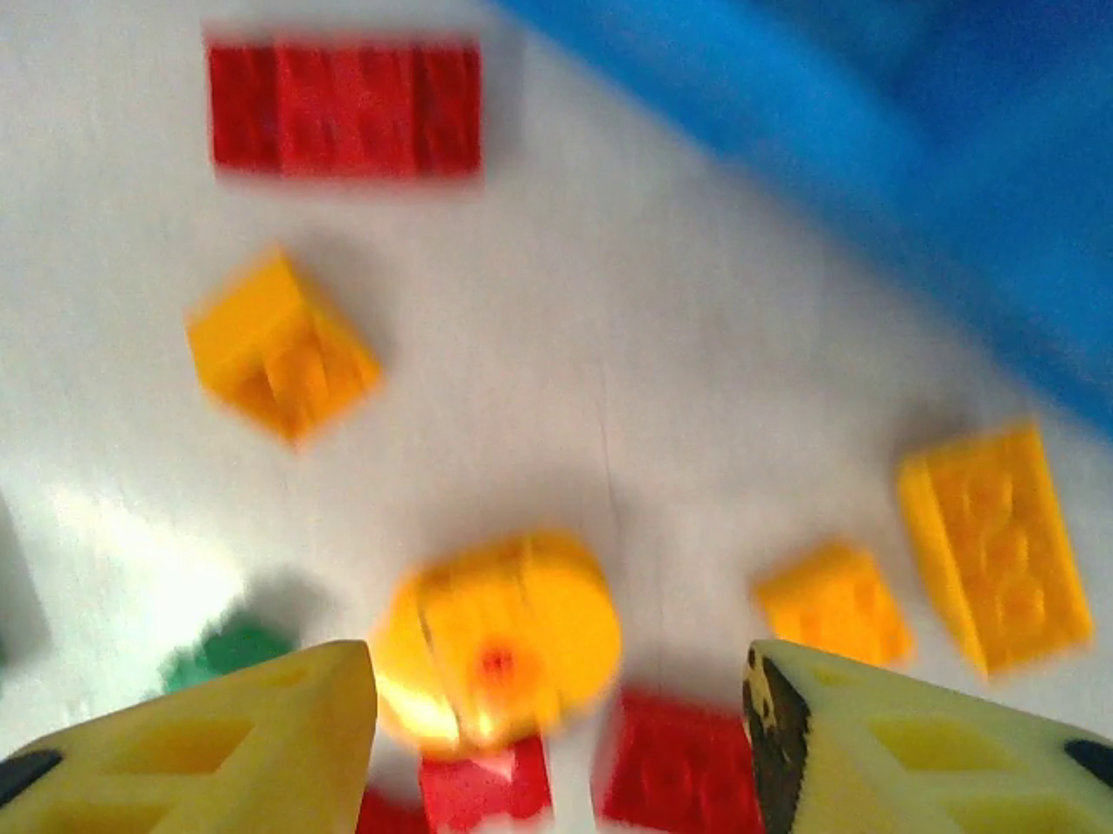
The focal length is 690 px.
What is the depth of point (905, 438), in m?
0.19
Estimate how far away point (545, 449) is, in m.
0.19
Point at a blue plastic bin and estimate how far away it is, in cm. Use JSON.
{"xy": [941, 129], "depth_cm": 12.9}
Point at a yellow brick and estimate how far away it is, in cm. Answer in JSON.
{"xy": [979, 504], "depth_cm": 17.6}
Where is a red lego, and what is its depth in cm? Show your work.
Location: (470, 791)
Opposite edges: (424, 800), (547, 775)
Apparent size = sqrt((547 - 424)^2 + (800 - 775)^2) = 126 px
True size ≈ 3.1 cm
Distance from the camera = focal length * true size / apparent size = 690 * 3.1 / 126 = 17.0 cm
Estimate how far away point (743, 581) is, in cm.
19.7
